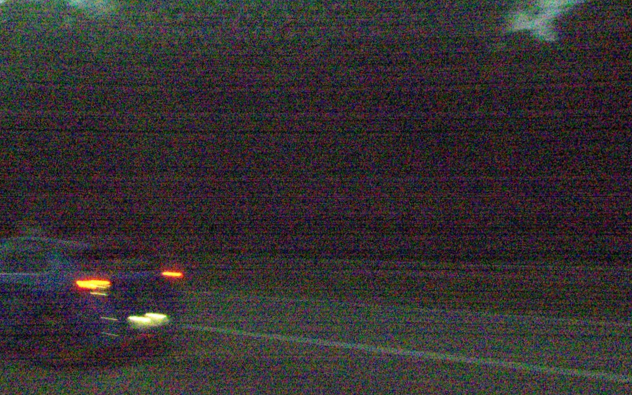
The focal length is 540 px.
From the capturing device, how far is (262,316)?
9188 millimetres

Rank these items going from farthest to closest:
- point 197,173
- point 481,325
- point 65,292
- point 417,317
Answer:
point 197,173 → point 417,317 → point 481,325 → point 65,292

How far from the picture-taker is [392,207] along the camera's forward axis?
1868cm

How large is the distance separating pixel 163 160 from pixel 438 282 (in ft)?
49.6

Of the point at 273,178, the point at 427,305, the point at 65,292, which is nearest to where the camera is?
the point at 65,292

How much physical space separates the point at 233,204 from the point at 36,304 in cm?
2128

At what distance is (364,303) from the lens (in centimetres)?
1110

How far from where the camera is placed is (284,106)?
19.9m

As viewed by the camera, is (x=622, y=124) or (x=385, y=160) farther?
(x=622, y=124)

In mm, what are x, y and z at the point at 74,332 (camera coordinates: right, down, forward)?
(-2544, 1360, 5464)

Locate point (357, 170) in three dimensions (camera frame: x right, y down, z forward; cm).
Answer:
(151, -94, 2008)

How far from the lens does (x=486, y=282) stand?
11048 millimetres

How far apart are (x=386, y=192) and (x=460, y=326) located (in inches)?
537

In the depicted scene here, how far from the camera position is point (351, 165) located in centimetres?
1943

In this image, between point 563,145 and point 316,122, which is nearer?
point 316,122

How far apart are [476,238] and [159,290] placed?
2187cm

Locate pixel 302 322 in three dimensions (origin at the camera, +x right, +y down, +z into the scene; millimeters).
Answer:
(-237, 1947, 8646)

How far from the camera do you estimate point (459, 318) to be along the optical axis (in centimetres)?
924

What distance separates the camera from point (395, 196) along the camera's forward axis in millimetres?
19356

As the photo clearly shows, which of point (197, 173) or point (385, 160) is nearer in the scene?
point (385, 160)

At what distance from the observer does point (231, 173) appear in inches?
934

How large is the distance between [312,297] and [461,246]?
15.8m

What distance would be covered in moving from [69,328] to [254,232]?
18.8 m
